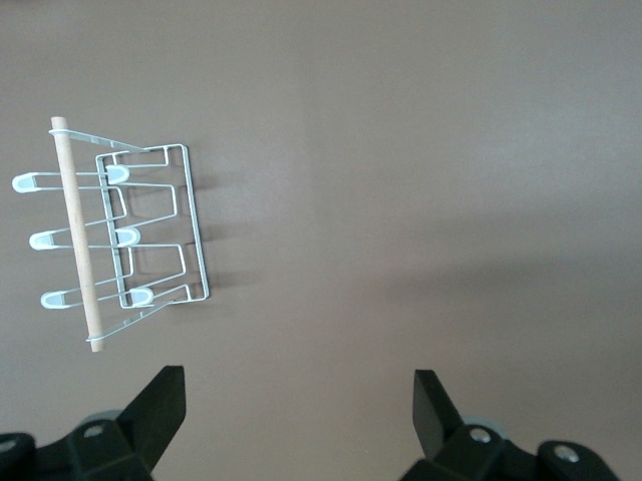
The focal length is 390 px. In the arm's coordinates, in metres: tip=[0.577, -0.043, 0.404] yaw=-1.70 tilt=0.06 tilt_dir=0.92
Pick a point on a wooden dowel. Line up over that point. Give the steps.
Wooden dowel: pixel (58, 122)
Where the gripper would land: (331, 271)
Error right in the picture ≈ -0.268 m
Error up in the picture ≈ 0.178 m
Picture right, in the arm's axes = (cos(yaw), sin(yaw)) = (cos(-1.70), sin(-1.70)) = (-0.129, -0.992)
Picture up, in the arm's axes = (-sin(yaw), cos(yaw)) = (0.992, -0.129)
Move = error right · picture right + error up · picture up = -0.268 · (-0.129, -0.992) + 0.178 · (0.992, -0.129) = (0.211, 0.243) m
Goal = tip + move = (0.577, -0.043) + (0.211, 0.243) = (0.788, 0.200) m
Length of the move = √(0.211² + 0.243²) = 0.322 m
Lined up already (within 0.02 m)? 0.322 ≥ 0.02, so no
